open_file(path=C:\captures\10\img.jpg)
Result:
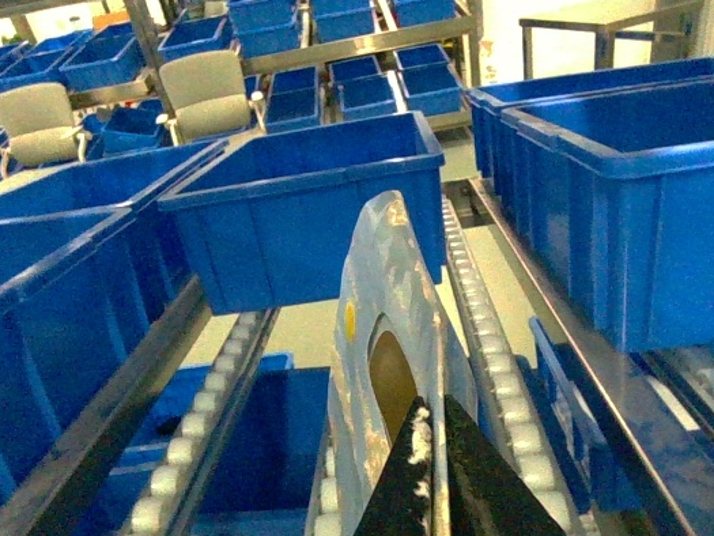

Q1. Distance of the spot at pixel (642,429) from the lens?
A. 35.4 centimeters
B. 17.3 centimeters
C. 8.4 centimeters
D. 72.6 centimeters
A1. A

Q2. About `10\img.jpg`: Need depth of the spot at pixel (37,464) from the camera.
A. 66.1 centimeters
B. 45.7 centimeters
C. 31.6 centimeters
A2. B

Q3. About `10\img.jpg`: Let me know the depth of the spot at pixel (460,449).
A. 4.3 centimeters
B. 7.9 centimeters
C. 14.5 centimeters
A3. B

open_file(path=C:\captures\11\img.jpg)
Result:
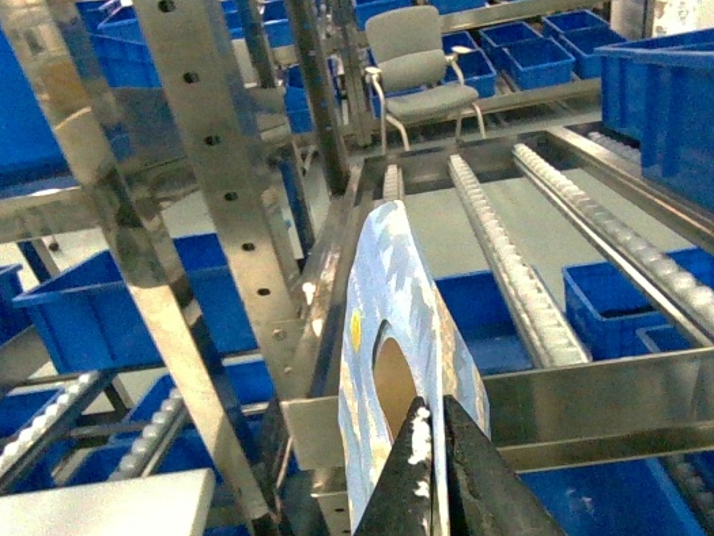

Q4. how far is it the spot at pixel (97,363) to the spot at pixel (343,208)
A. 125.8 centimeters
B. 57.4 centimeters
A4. B

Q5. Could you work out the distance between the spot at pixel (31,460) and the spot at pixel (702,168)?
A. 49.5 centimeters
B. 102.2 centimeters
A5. B

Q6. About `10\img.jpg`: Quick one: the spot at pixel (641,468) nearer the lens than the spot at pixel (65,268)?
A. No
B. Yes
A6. B

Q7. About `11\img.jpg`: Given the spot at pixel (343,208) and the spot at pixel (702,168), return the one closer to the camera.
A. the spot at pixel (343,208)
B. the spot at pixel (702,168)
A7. B

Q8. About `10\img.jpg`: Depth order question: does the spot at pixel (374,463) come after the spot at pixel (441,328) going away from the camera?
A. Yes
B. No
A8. A

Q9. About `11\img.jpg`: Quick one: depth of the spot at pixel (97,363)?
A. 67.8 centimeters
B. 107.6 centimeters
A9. B

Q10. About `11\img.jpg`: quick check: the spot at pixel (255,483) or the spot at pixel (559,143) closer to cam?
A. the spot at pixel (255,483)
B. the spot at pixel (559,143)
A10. A

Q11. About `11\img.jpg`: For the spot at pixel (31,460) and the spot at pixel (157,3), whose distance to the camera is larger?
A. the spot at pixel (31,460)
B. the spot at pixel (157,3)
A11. A

